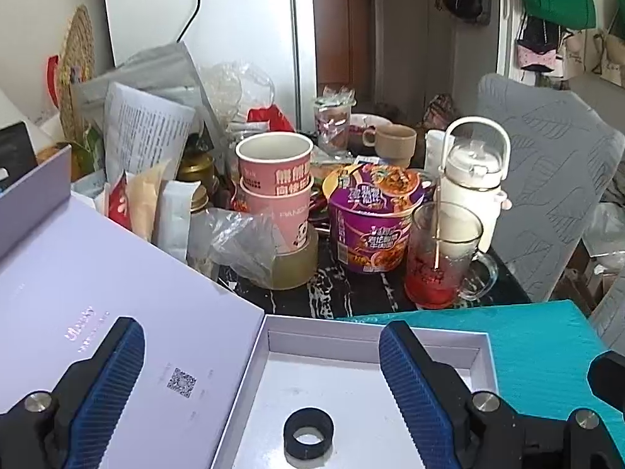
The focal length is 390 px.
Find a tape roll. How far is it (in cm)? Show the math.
Position in the image: (292, 263)
Opposite edges: (271, 288), (318, 242)
Apparent size = √((318 − 271)² + (288 − 242)²) = 66 px
True size ≈ 8.6 cm
Depth = focal length × true size / apparent size = 390 × 8.6 / 66 = 50.8 cm
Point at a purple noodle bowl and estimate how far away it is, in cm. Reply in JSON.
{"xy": [373, 215], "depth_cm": 43.7}
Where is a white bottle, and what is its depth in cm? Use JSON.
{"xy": [474, 171], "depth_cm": 41.9}
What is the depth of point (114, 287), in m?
0.303
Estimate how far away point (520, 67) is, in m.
1.402
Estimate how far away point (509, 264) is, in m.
0.652
